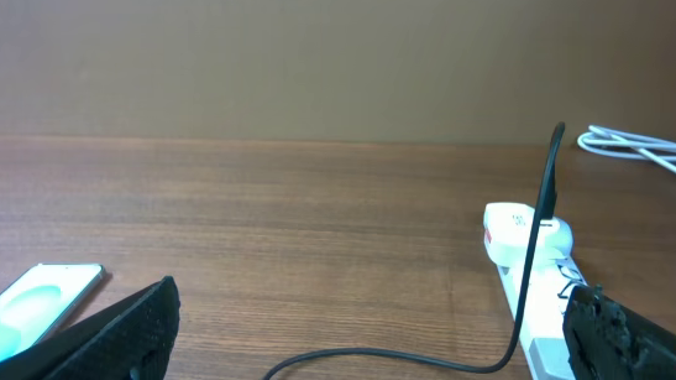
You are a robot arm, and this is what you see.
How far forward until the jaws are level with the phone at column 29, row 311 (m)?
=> approximately 0.161 m
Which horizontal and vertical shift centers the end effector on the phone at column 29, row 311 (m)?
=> left: 0.272 m, down: 0.170 m
